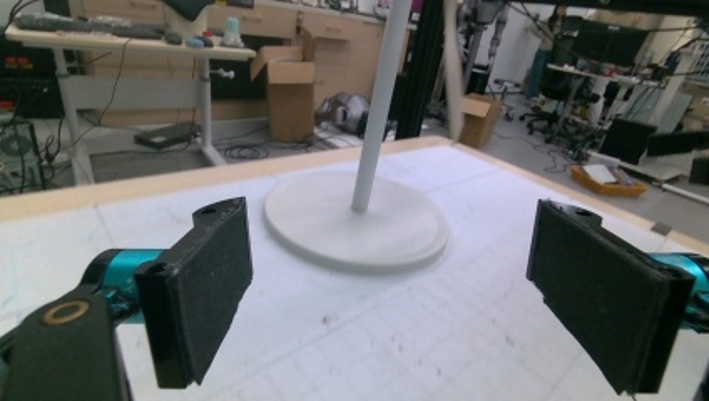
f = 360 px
Input: What is the depth value of the surface at x=263, y=89 in feet?
Output: 8.8
Input: how far away is the surface at x=574, y=32 from the camera in this shot
Answer in feet.
Output: 11.9
Input: distance from camera to the surface at x=671, y=238 in feet?
Output: 1.7
Input: Okay, the surface at x=116, y=59 versus the surface at x=566, y=92: which one's closer to the camera?
Output: surface at x=116, y=59
Input: camera to the surface at x=285, y=91 distance pls
Answer in feet.
Output: 7.4
Input: I want to know how far the surface at x=22, y=54 is from the camera. Answer in feet.
Output: 6.7
Input: If you stretched a string from the surface at x=116, y=59 straight to the surface at x=285, y=91, how long would it be in feet?
Output: 3.1
Input: how far is the surface at x=566, y=92 from the surface at x=671, y=238 in real life
Answer in feet.
Output: 13.0
